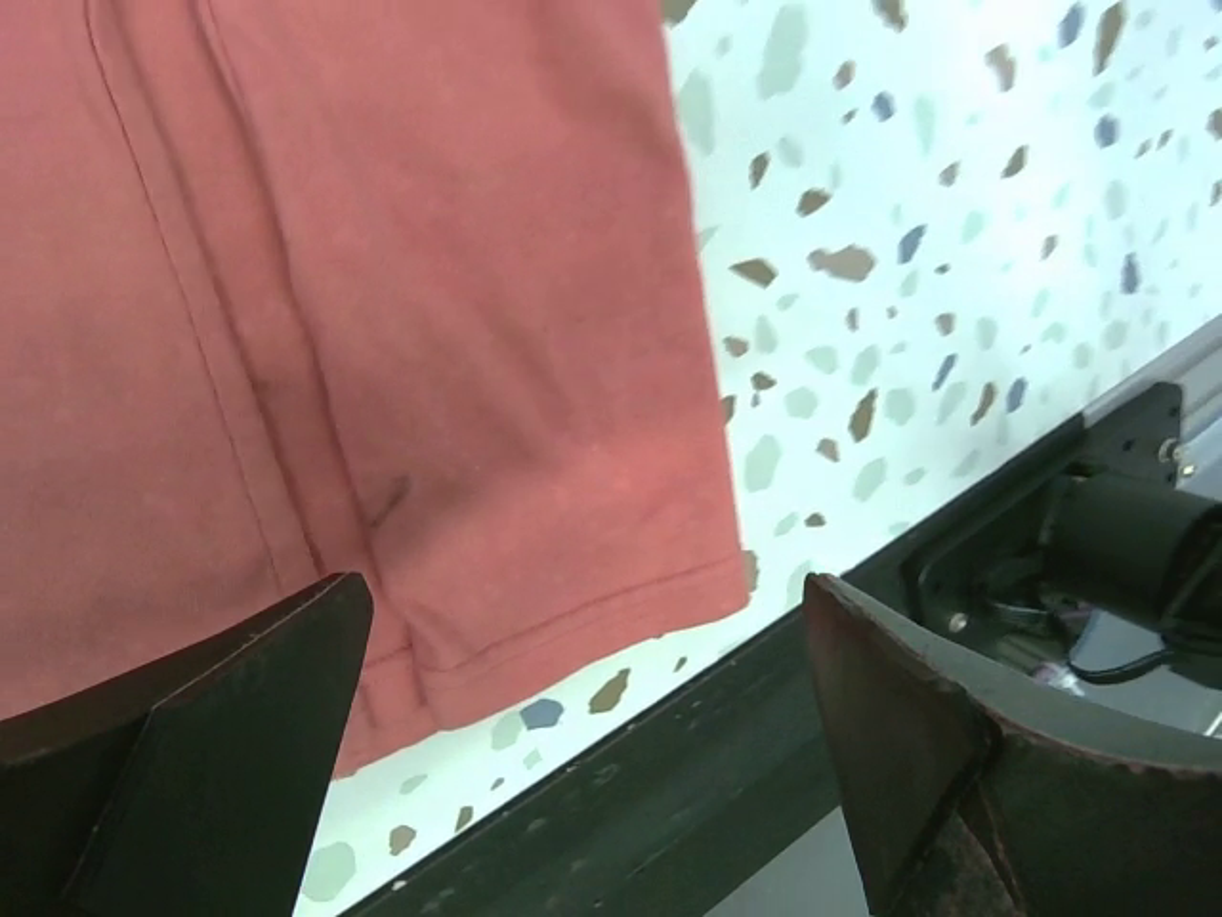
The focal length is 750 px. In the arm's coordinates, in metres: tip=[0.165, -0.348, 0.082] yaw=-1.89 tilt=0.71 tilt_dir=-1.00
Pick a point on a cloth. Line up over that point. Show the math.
Cloth: at (350, 281)
Going straight down, the gripper lands at: (466, 479)
Offset right in the picture ≈ -0.026 m
Offset up in the picture ≈ 0.056 m
Picture right, in the arm's axes = (cos(yaw), sin(yaw)) = (cos(-1.89), sin(-1.89)) = (-0.314, -0.949)
Picture up, in the arm's axes = (-sin(yaw), cos(yaw)) = (0.949, -0.314)
Move = offset right × picture right + offset up × picture up = -0.026 × (-0.314, -0.949) + 0.056 × (0.949, -0.314) = (0.061, 0.007) m
Goal = tip + move = (0.165, -0.348) + (0.061, 0.007) = (0.226, -0.341) m
Distance to move = √(0.061² + 0.007²) = 0.061 m
Already lined up (within 0.02 m)? 0.061 ≥ 0.02, so no
